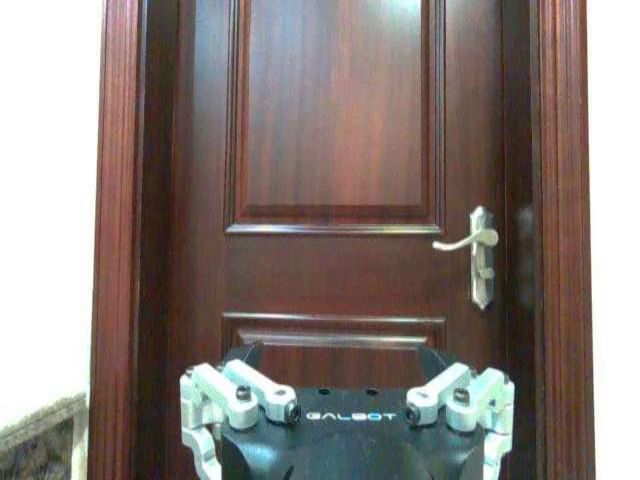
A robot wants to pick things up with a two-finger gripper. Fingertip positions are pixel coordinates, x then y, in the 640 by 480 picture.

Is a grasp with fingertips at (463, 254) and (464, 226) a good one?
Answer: Yes

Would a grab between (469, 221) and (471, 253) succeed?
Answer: Yes

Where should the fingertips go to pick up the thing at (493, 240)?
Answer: [[459, 231], [461, 252]]

